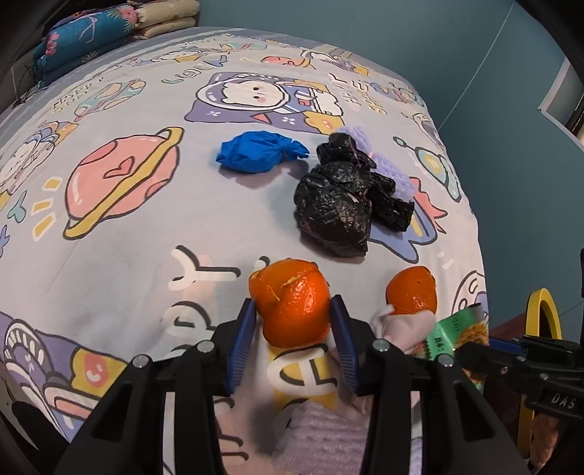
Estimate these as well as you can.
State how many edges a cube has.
Twelve edges
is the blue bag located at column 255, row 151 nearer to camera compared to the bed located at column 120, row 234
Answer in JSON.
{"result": false}
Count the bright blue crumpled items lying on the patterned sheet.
There is one bright blue crumpled item.
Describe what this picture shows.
A black gripper holds a crumpled orange item above a cartoon-patterned bed scattered with crumpled bags and wrappers, with a second gripper at the right.
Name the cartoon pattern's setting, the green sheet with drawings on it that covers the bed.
The sheet is whitish, not green.
